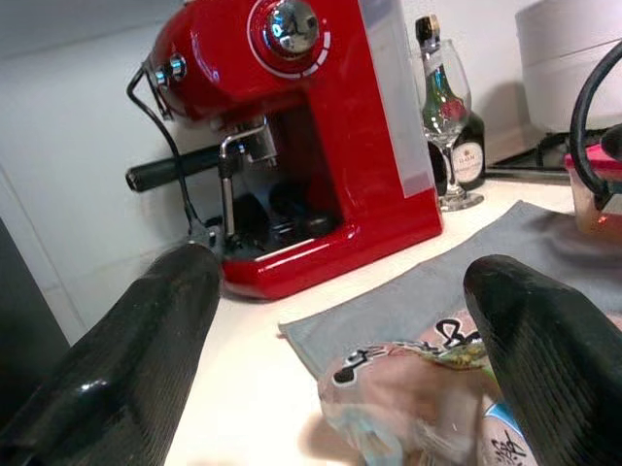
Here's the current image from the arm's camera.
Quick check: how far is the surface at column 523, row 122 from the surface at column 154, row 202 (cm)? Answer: 59.6 cm
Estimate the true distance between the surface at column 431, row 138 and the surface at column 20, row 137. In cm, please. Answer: 49.9 cm
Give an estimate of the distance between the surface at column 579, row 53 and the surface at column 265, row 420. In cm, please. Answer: 49.0 cm
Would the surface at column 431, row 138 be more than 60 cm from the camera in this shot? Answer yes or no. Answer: no
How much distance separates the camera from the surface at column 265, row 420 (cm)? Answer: 20.2 cm
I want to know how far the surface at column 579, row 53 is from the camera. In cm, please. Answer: 42.8 cm
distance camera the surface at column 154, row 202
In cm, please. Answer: 52.5 cm
